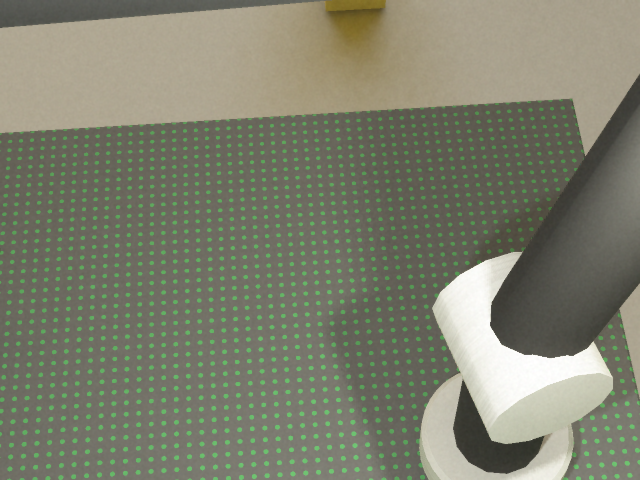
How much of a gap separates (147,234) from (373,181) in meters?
0.20

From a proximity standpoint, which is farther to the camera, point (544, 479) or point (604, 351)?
point (604, 351)

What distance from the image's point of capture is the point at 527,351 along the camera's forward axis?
30.03 inches

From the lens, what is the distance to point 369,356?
3.287 ft

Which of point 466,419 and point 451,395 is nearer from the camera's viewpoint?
point 466,419

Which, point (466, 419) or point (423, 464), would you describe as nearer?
point (466, 419)

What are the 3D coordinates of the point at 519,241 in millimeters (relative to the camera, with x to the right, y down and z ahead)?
(169, 1, 1058)

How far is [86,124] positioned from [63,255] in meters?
1.09

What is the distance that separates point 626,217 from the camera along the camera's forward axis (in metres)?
0.66

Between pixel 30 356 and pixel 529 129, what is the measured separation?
0.48 metres

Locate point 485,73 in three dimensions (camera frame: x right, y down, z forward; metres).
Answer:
(0.286, -0.287, 2.160)

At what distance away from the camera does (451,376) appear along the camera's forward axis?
99.2 centimetres

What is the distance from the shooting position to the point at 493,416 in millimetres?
773

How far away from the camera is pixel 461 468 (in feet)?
3.00

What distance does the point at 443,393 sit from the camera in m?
0.95

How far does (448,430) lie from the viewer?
930 mm

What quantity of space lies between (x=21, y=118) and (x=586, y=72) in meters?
0.97

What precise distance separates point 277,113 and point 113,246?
1086 millimetres

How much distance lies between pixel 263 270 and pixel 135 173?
0.500ft

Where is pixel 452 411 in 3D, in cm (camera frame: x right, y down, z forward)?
(9.9, 12.9, 93.8)

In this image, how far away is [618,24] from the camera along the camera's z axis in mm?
2217
